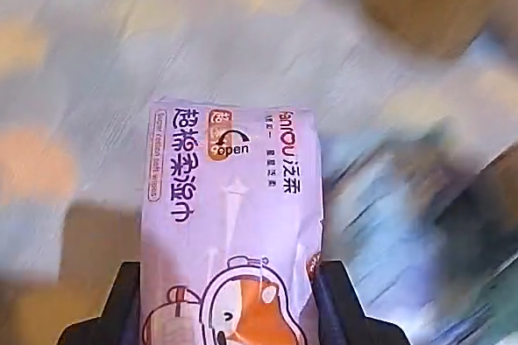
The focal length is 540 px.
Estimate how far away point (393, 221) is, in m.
0.206
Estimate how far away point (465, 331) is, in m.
0.186
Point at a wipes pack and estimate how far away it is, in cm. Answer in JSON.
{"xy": [229, 220], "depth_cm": 11.9}
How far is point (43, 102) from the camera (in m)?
0.299
